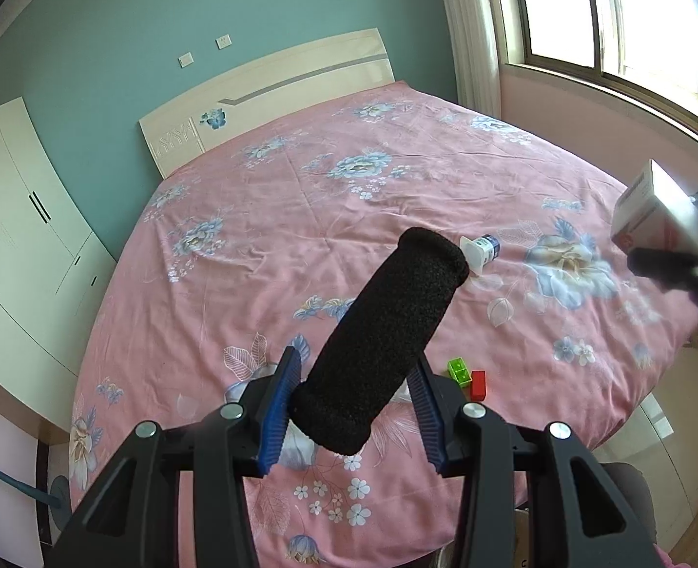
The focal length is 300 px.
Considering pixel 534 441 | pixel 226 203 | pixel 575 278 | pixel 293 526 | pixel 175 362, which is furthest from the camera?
pixel 226 203

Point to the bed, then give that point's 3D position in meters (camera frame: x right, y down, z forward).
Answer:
[304,211], at (-0.128, -0.208, 0.832)

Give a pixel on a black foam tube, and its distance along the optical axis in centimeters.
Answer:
(387, 333), 9.5 centimeters

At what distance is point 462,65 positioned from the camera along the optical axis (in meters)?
1.605

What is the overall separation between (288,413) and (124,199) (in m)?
2.529

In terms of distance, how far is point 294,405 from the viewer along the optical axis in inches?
3.61

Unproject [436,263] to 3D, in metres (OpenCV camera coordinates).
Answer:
(0.030, -0.007, 0.101)

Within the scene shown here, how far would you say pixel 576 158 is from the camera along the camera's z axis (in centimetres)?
70.5

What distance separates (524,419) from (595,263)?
1.226ft

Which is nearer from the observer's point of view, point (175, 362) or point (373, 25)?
point (175, 362)

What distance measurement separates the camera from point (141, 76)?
4.139 ft

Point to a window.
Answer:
(645,25)

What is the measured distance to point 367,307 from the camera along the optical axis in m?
0.100

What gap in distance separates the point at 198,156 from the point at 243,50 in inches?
31.32

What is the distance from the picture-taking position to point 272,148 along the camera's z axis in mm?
1364

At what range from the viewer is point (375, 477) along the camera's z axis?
332 mm

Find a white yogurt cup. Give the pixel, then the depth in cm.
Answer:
(479, 253), 50.4 cm

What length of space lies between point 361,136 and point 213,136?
1155 mm

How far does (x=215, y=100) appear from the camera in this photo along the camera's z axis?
155.0 cm

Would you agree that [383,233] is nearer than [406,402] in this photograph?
No

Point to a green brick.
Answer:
(459, 372)

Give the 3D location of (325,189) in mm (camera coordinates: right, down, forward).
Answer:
(-74, -293, 892)
